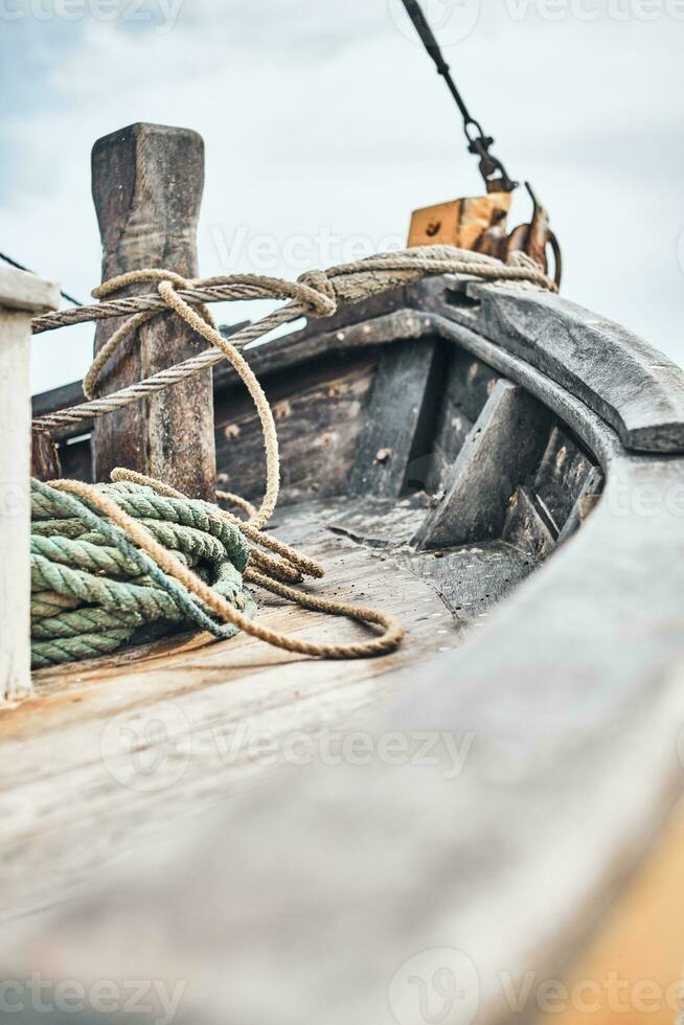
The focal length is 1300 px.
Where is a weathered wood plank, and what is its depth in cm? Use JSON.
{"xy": [167, 241], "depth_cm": 240.9}
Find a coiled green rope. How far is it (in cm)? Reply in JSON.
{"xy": [121, 574], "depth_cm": 172.3}
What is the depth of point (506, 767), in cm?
97.1
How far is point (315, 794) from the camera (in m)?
0.969
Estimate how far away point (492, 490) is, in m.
2.364
